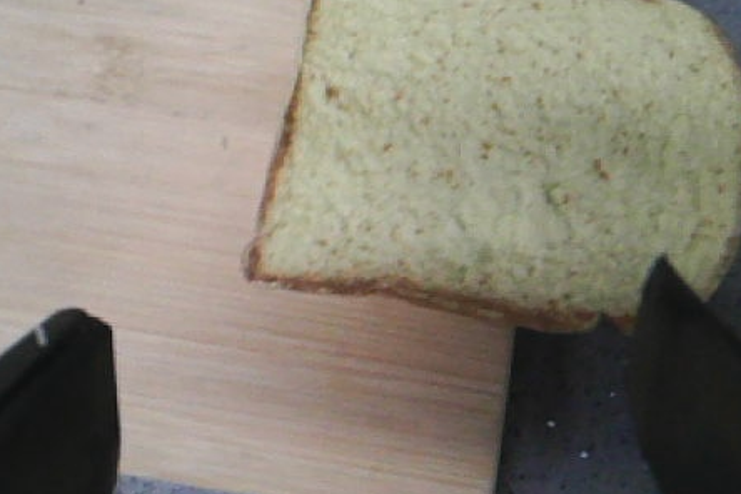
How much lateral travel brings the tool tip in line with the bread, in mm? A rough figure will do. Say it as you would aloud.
right forty-six millimetres
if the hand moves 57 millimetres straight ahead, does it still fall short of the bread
yep
